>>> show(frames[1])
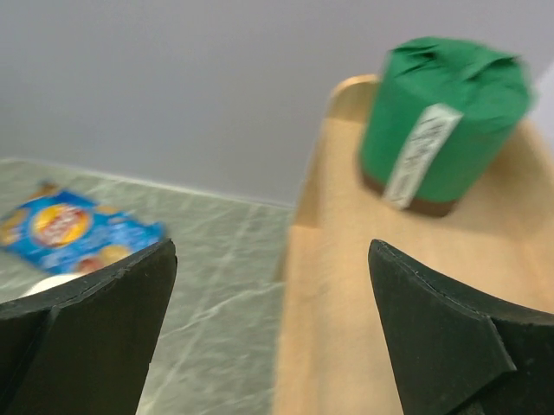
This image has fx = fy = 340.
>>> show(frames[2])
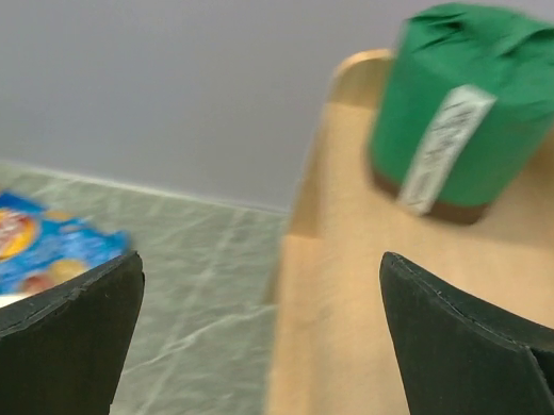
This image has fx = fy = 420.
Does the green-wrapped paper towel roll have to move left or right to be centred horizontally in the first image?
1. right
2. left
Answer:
2.
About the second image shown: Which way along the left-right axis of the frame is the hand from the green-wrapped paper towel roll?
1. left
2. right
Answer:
1.
